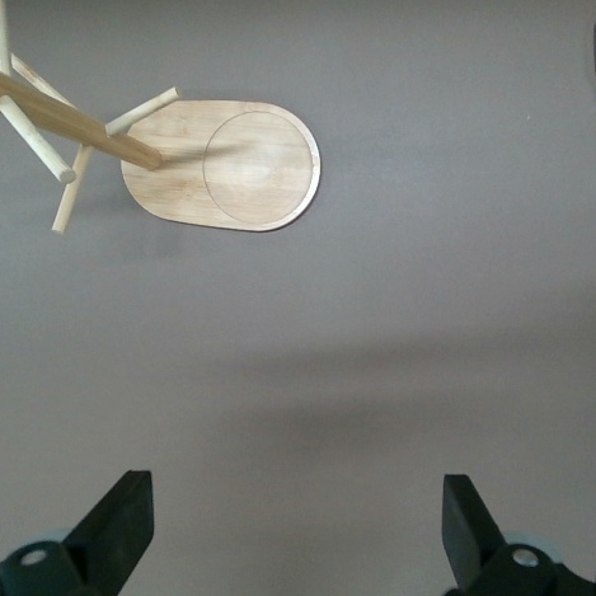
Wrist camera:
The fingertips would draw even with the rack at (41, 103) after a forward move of 18 centimeters.
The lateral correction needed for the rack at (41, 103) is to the left.
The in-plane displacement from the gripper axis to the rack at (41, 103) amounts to 18 centimeters left and 18 centimeters up.
